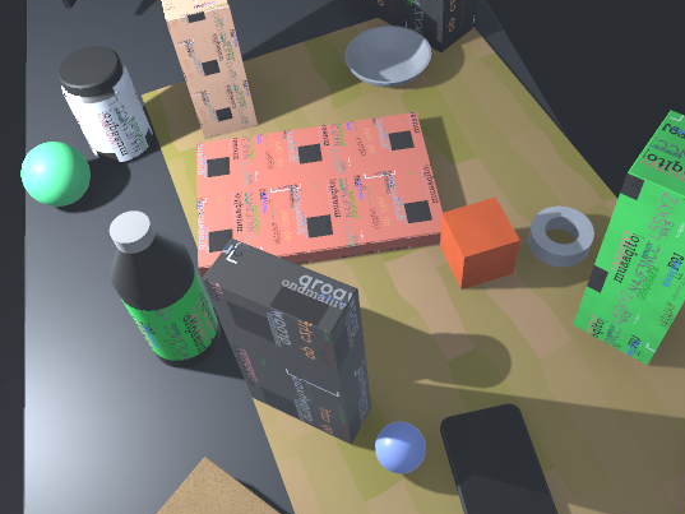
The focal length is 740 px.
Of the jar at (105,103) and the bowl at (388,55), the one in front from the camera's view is the jar.
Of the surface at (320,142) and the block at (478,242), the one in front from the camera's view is the block at (478,242).
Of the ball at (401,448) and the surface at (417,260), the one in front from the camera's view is the ball at (401,448).
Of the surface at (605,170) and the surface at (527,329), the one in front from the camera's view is the surface at (527,329).
